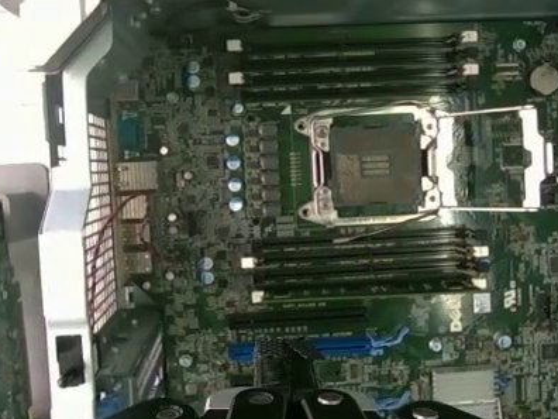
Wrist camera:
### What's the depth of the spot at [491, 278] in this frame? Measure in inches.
14.7 in

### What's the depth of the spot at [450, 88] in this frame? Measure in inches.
14.1 in

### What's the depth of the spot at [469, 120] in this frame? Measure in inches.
14.3 in

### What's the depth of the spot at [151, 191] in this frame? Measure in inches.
12.9 in

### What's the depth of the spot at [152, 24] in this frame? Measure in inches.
11.8 in

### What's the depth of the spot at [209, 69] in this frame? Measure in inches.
13.8 in

